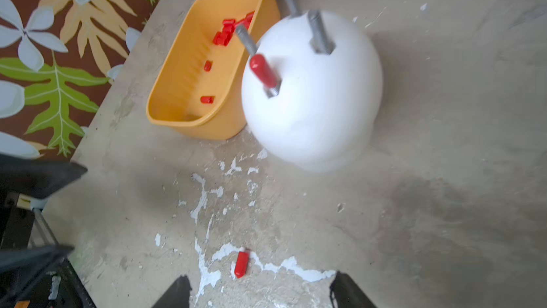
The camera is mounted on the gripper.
Prompt: In the direction the gripper is pointing, how far off is the yellow tray near (175, 109)? Don't use digits.
Response: Thirty centimetres.

Prompt: Is the yellow tray near (175, 109) positioned to the left or right of the gripper in this frame?
Response: Left.

